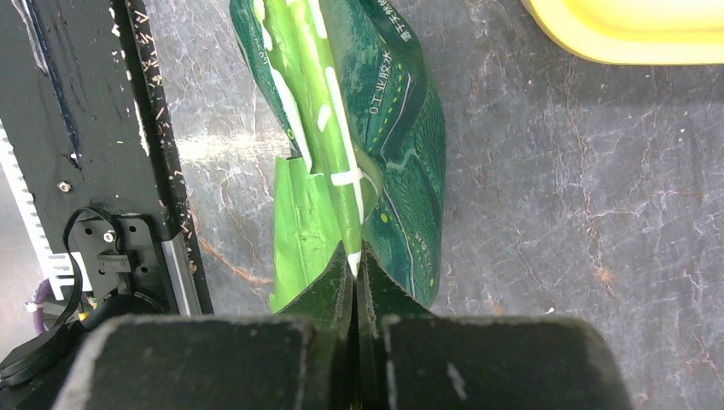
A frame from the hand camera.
measured depth of the spot at pixel (55, 213) (inches): 12.6
estimated depth of the spot at pixel (545, 48) (inches): 10.8
foreground pick, the spot at pixel (503, 219) vs the spot at pixel (520, 37): spot at pixel (520, 37)
